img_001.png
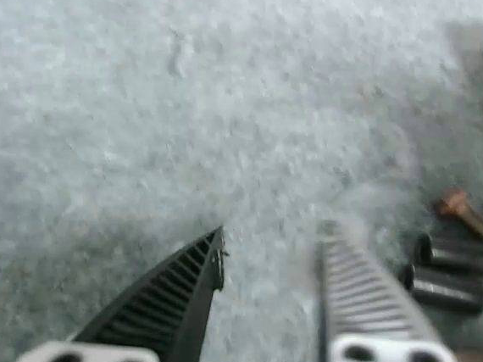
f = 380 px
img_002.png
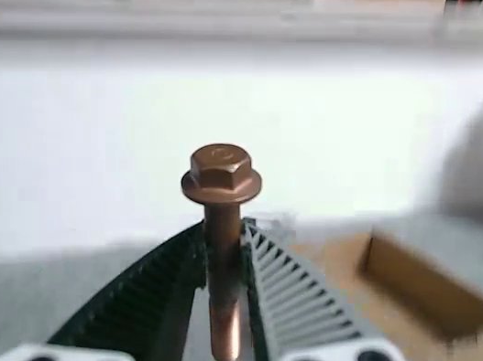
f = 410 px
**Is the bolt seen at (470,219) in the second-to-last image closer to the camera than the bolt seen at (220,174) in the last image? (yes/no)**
no

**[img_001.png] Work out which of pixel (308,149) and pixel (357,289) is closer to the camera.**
pixel (357,289)

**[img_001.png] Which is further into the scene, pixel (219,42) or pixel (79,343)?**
pixel (219,42)

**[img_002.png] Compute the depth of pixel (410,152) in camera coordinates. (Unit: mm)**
approximately 586 mm

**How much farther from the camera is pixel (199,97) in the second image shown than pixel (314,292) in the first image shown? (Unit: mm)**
283 mm

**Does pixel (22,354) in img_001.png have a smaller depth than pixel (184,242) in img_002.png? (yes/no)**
no

